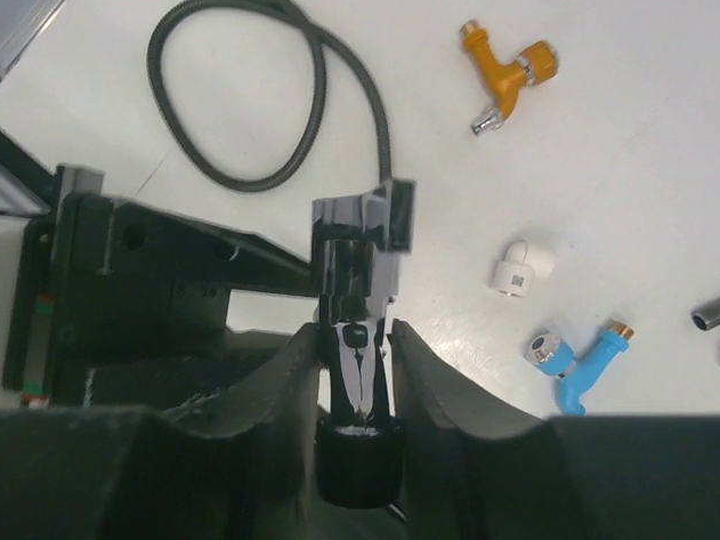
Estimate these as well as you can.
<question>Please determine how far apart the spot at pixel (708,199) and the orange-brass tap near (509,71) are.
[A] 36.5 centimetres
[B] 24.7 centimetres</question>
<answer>B</answer>
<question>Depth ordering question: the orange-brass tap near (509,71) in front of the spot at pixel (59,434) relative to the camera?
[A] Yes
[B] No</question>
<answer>B</answer>
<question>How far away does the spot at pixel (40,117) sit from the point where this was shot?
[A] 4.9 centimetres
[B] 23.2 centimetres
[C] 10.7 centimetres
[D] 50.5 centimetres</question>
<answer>D</answer>
